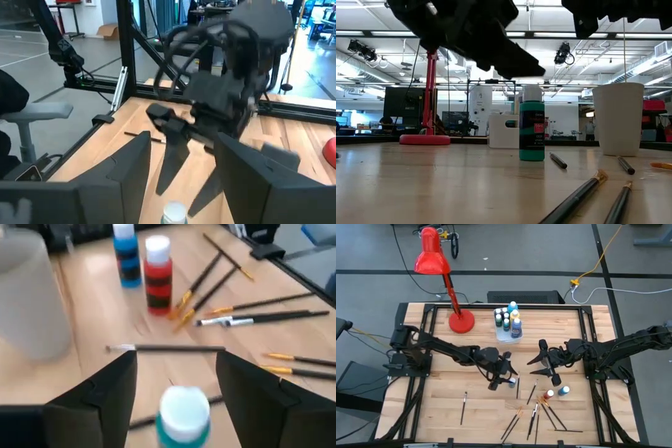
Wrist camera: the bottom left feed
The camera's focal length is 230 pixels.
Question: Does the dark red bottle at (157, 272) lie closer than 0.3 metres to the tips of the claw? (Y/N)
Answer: Y

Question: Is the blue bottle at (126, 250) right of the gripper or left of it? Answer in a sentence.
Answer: Relative to the end effector, the blue bottle at (126, 250) falls on the left.

